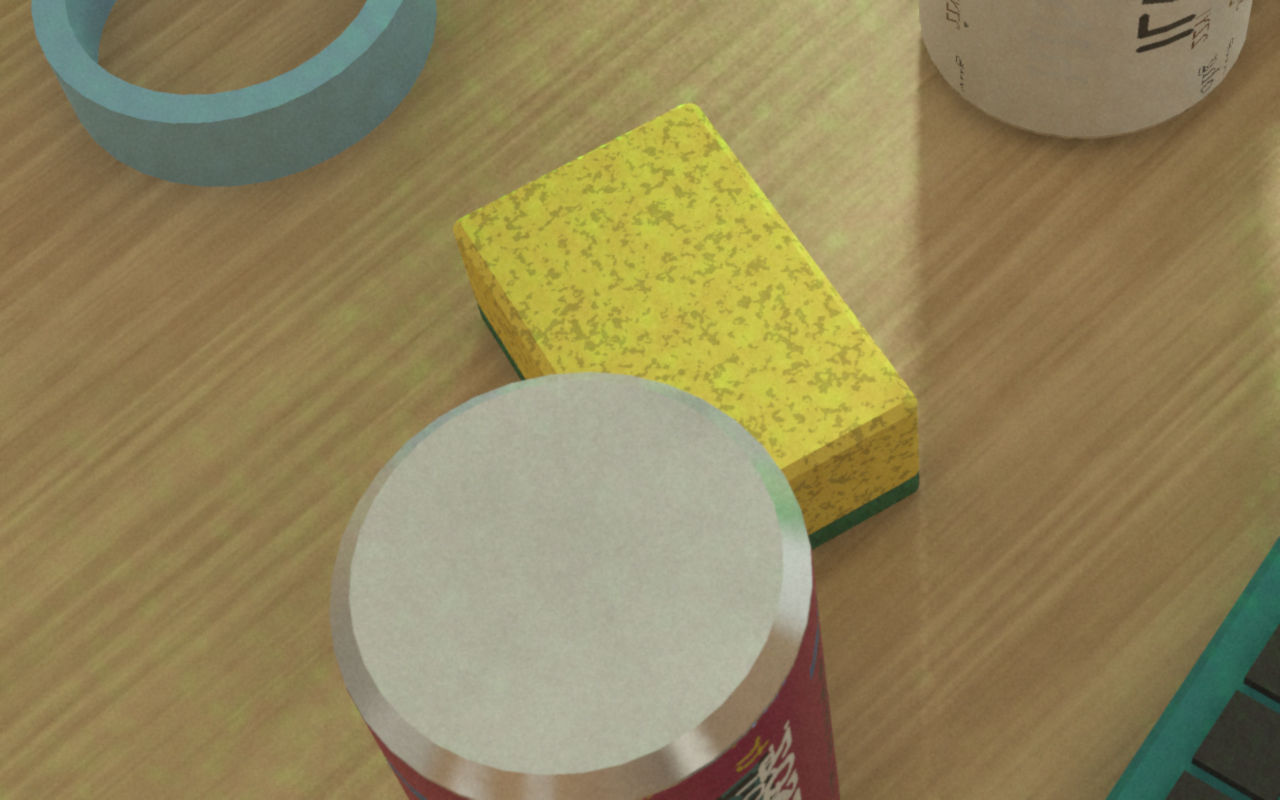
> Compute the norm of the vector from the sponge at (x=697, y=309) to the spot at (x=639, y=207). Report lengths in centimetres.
From the sponge at (x=697, y=309) to the spot at (x=639, y=207) it is 2.8 centimetres.
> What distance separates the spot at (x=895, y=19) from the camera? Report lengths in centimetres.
The distance from the camera to the spot at (x=895, y=19) is 52.8 centimetres.
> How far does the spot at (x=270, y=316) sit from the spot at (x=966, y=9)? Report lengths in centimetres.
Going straight from the spot at (x=966, y=9) to the spot at (x=270, y=316) covers 16.7 centimetres.
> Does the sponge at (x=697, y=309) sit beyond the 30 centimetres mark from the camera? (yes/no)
yes
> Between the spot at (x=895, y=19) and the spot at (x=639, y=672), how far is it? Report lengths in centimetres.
Straight-line distance, the spot at (x=639, y=672) to the spot at (x=895, y=19): 24.4 centimetres.
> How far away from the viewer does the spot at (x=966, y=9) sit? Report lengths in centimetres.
The camera sees the spot at (x=966, y=9) at a depth of 48.1 centimetres.
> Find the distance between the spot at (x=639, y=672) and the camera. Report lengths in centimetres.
The distance between the lens and the spot at (x=639, y=672) is 33.0 centimetres.
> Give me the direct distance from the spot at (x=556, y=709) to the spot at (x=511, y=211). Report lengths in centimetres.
Measured in 3D, the distance from the spot at (x=556, y=709) to the spot at (x=511, y=211) is 16.4 centimetres.
